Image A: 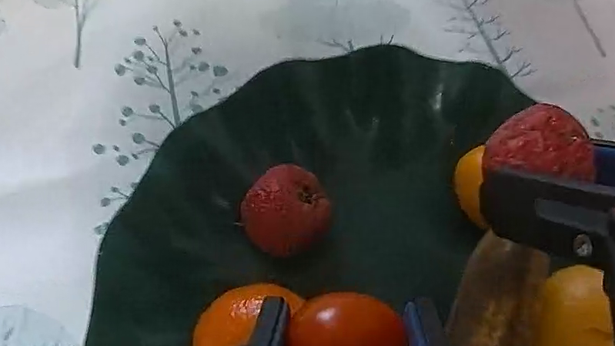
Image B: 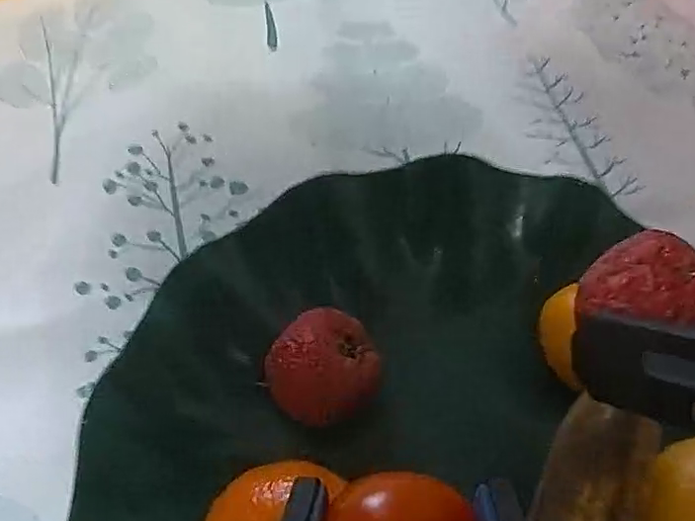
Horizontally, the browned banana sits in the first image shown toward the right.
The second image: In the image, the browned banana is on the right.
